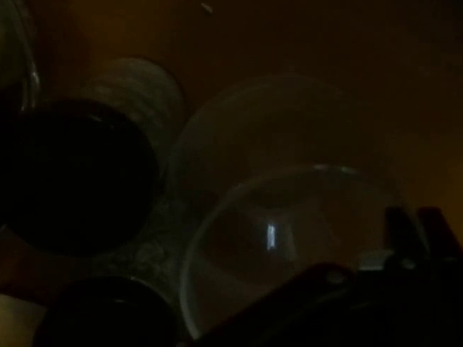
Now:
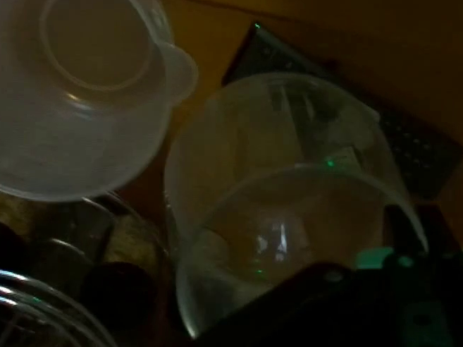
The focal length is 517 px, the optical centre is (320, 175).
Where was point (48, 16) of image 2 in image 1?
out of view
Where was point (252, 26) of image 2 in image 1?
out of view
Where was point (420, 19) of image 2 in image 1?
out of view
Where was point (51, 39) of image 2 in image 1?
out of view
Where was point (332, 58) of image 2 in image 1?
out of view
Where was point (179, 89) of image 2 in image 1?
out of view
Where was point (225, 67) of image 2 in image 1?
out of view
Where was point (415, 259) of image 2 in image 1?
on the gripper
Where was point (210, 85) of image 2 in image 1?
out of view
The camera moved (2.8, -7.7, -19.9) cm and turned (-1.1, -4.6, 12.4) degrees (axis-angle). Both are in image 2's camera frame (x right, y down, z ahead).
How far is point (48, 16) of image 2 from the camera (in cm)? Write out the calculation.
Same point in image 1: out of view, so can't triangulate
Depth: about 34.1 cm
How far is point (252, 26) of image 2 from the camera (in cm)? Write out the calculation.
Same point in image 1: out of view, so can't triangulate
Depth: about 35.8 cm
